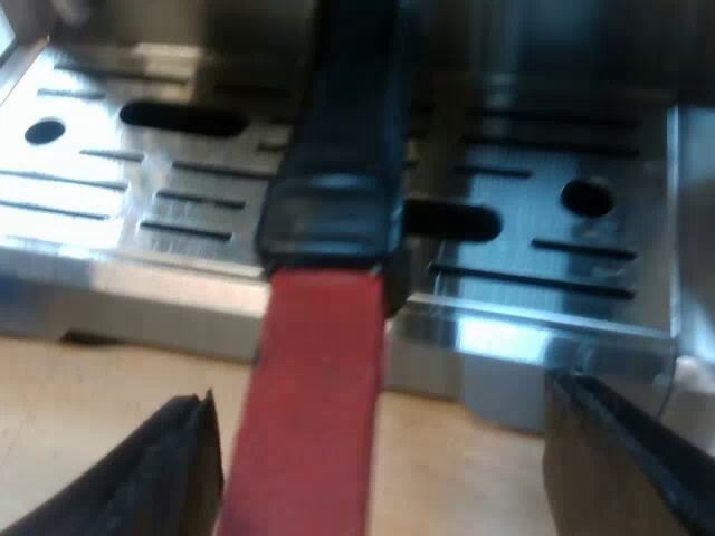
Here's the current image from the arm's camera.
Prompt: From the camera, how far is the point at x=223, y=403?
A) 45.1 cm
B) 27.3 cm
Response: B

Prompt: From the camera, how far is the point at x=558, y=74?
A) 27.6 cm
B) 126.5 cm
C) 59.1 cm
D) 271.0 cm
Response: A

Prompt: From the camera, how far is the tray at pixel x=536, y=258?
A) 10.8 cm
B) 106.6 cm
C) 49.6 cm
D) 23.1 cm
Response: D

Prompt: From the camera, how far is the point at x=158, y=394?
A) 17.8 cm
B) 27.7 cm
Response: B

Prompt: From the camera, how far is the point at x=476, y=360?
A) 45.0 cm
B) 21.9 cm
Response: B

